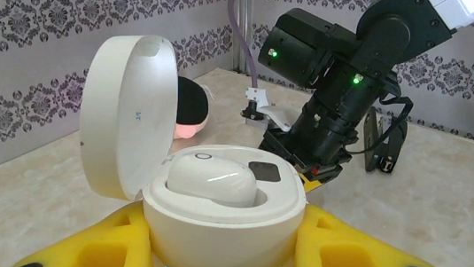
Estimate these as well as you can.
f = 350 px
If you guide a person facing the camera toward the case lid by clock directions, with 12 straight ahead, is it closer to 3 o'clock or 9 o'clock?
3 o'clock
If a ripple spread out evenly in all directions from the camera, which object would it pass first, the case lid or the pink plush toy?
the case lid
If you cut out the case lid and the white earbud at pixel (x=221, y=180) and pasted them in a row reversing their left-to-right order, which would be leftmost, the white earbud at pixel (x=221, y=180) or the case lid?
the white earbud
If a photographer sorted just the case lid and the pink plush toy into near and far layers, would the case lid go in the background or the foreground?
the foreground
